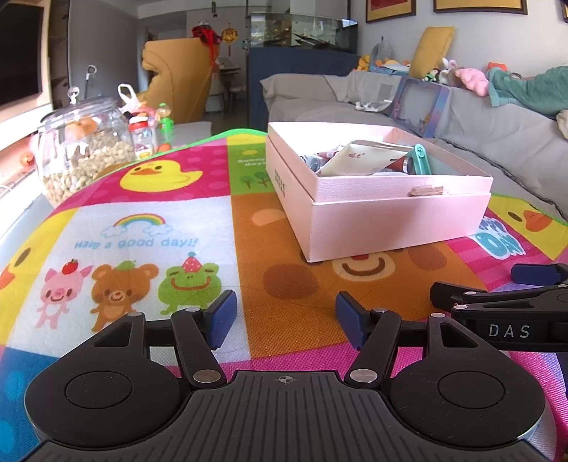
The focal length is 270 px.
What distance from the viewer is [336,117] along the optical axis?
1.177 m

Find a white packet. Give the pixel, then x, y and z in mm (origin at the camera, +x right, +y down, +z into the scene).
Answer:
[358, 160], at (46, -45, 156)

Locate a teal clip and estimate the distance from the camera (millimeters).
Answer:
(420, 157), 293 millimeters

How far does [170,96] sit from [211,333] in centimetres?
202.0

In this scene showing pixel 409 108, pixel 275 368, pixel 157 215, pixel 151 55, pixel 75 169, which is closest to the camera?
pixel 275 368

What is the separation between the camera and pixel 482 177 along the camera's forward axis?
20.0 cm

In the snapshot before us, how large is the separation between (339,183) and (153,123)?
885mm

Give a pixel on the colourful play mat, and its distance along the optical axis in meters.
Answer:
(148,213), 0.256 meters

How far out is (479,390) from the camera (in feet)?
0.146

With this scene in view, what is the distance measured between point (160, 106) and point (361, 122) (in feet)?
3.209

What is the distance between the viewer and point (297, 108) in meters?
1.429

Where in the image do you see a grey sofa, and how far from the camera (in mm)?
(479, 121), 792 mm

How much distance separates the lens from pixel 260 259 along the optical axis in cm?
20.5

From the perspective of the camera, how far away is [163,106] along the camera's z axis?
3.694ft

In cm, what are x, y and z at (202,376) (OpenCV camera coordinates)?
(-2.2, 3.7, 6.1)

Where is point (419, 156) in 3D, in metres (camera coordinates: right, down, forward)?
(0.166, -0.096, 0.290)

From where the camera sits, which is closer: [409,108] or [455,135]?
[455,135]

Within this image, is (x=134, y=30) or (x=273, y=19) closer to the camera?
(x=273, y=19)

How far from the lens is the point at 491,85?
687mm

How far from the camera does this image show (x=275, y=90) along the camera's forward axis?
1.816 meters

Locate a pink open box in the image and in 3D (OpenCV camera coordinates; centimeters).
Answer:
[391,219], at (8.2, -1.1, 19.6)

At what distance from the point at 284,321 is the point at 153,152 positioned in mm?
778
